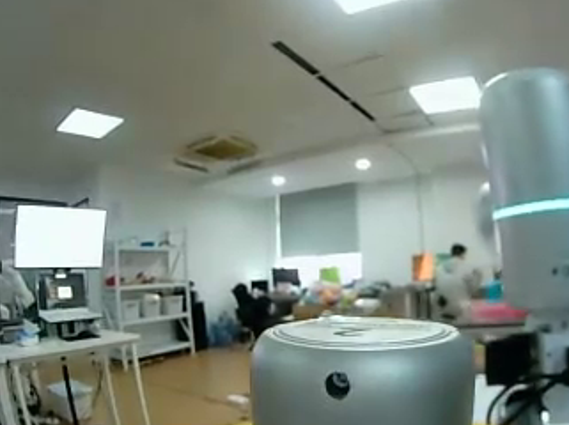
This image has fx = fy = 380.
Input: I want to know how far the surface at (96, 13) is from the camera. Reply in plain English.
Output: Relative to the camera, the surface at (96, 13) sits at a depth of 1.99 metres.
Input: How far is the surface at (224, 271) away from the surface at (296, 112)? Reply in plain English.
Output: A string stretched from the surface at (224, 271) to the surface at (296, 112) would measure 3.15 metres.
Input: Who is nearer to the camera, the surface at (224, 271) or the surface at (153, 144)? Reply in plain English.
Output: Checking the surface at (224, 271) against the surface at (153, 144), the one with less depth is the surface at (153, 144).
